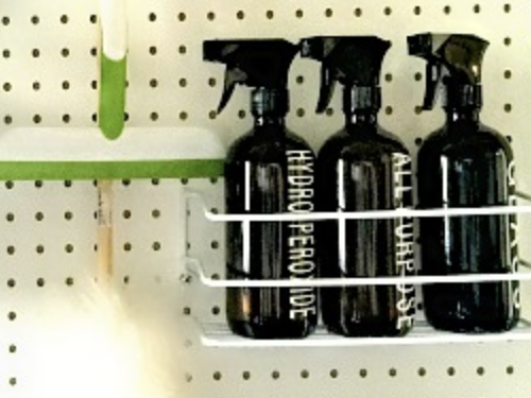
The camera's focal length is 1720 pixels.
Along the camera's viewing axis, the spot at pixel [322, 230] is 1.4 m out.
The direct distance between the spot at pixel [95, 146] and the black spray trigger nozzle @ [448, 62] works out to 0.3 m.
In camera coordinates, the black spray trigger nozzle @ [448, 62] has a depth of 1.4 m.
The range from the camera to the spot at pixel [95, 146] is 1.3 m.
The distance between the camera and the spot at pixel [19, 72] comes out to 1.4 m.
